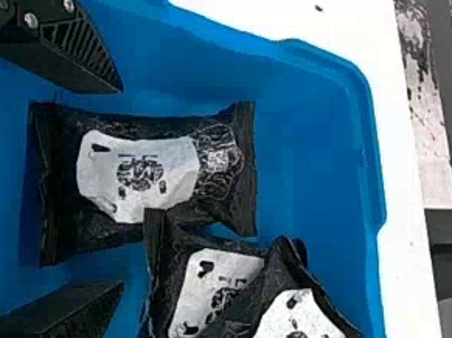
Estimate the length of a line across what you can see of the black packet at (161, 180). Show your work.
True span ~ 12.3 cm
Opposite edges: (39, 183), (255, 178)
Span in pixels = sqrt((255 - 39)**2 + (183 - 178)**2) = 216 px
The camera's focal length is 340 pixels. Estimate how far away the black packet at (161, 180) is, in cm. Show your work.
Distance = focal length * true span / span in pixels = 340 * 12.3 / 216 = 19.4 cm
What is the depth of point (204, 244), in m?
0.189
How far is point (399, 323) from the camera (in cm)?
33.7
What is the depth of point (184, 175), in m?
0.192
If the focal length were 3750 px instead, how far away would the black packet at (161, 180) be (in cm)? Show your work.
Distance = focal length * true span / span in pixels = 3750 * 12.3 / 216 = 213.5 cm
